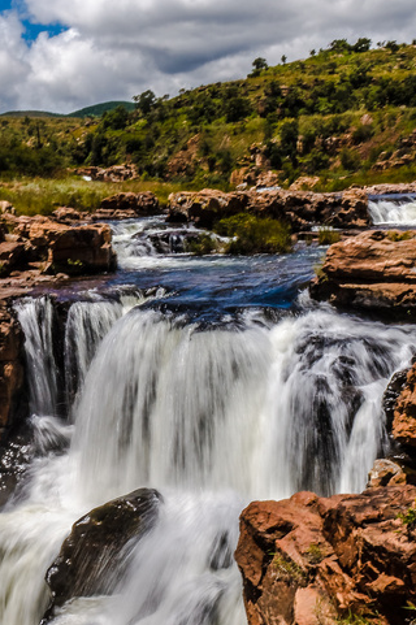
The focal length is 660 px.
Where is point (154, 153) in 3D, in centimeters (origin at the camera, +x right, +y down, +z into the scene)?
(-576, -1716, 7598)

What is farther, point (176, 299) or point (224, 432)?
point (176, 299)

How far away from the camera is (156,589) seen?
390 inches

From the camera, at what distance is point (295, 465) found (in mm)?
11447

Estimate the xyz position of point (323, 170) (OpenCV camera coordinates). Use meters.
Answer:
(9.90, -11.82, 57.37)

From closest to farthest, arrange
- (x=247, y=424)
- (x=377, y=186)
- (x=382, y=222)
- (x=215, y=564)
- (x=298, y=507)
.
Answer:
1. (x=298, y=507)
2. (x=215, y=564)
3. (x=247, y=424)
4. (x=382, y=222)
5. (x=377, y=186)

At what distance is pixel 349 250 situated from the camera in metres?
15.0

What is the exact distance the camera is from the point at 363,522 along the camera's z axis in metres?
5.57

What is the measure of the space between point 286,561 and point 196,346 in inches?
312

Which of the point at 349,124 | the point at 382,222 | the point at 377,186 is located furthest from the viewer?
the point at 349,124

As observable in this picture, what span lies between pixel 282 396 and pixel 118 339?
474 cm

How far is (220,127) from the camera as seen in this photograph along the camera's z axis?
246 feet

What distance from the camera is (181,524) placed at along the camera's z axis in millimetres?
11102

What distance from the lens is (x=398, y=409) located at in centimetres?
694

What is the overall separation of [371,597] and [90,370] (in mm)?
11093

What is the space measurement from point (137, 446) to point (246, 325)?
11.4 feet

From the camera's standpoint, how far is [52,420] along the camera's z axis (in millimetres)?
15302

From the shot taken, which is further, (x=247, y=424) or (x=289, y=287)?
(x=289, y=287)

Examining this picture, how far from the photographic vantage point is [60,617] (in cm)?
1004

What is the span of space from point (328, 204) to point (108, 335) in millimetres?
16234

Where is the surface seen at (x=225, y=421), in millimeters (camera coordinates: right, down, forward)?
(357, 2162, 12759)

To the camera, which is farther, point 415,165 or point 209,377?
point 415,165

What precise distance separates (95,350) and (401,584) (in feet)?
38.1
